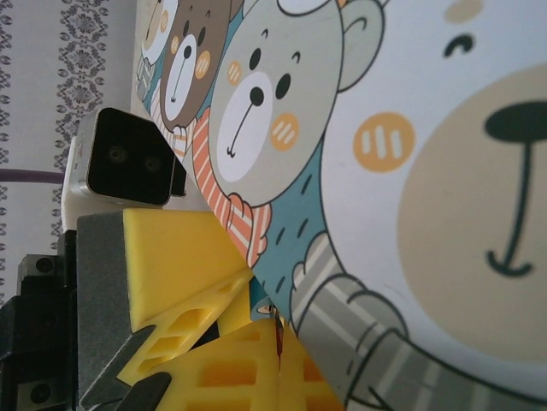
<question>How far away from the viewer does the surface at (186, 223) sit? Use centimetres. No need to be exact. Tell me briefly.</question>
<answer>In camera coordinates, the surface at (186, 223) has a depth of 10 centimetres.</answer>
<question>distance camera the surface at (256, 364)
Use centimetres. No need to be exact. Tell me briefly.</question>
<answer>Along the camera's viewing axis, the surface at (256, 364) is 7 centimetres out.</answer>
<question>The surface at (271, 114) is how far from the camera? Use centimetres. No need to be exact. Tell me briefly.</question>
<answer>From the lens, the surface at (271, 114) is about 7 centimetres away.</answer>
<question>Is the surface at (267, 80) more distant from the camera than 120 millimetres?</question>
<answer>No.</answer>
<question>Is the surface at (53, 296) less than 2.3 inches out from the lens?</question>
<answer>No.</answer>
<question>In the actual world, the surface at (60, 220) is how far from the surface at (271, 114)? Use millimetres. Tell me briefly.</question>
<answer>The surface at (60, 220) and the surface at (271, 114) sit about 642 millimetres from each other.</answer>
